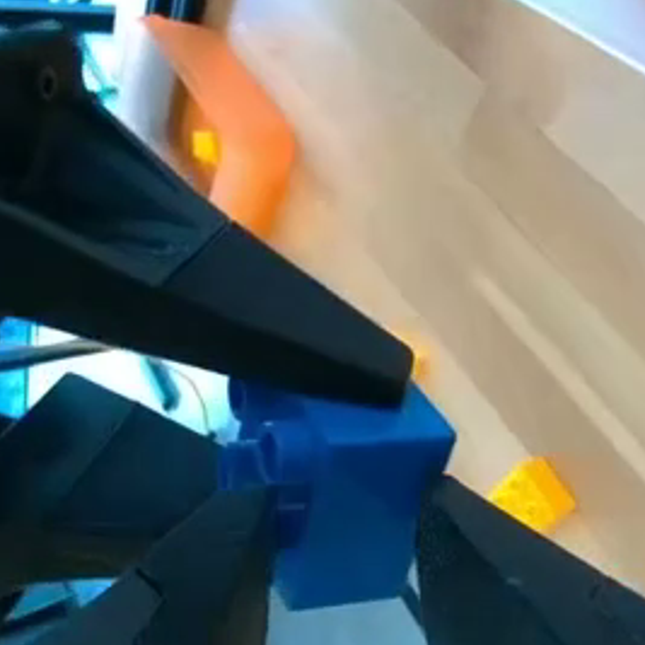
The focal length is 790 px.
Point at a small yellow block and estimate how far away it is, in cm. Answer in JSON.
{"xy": [532, 491], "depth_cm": 42.0}
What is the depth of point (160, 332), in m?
0.112
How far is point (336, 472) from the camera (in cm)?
10.8
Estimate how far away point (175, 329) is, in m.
0.112
